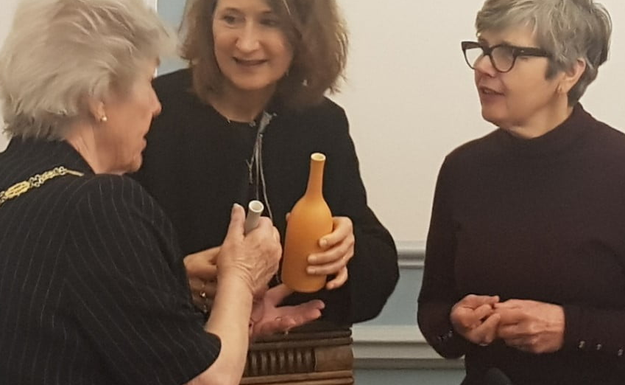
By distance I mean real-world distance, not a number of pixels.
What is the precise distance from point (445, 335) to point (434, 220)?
197 millimetres

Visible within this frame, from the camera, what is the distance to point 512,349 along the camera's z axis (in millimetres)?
1531

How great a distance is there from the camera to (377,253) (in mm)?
1663

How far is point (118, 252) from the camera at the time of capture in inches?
40.8

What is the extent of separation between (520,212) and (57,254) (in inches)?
30.2

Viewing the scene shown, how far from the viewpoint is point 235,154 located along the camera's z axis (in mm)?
1559

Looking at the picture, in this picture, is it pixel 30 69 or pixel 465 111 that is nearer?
pixel 30 69

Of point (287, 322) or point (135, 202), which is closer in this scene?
point (135, 202)

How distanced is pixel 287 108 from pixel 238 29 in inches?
5.9

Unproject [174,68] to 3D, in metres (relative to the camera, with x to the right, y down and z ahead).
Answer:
(-0.22, -0.20, 1.59)

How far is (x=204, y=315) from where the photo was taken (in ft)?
4.87

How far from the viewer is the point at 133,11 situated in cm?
118

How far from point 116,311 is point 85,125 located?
25 centimetres

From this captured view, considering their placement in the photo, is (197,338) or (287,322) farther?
(287,322)

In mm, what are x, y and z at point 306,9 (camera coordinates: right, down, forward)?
(-10, -299, 1609)

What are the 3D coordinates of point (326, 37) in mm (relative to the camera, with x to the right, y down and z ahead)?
(24, -260, 1655)

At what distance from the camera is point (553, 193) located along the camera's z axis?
152cm

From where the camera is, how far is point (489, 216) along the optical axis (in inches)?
61.1

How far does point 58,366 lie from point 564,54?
35.8 inches

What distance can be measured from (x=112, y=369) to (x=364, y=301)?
2.18ft

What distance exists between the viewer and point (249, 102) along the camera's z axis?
1577mm
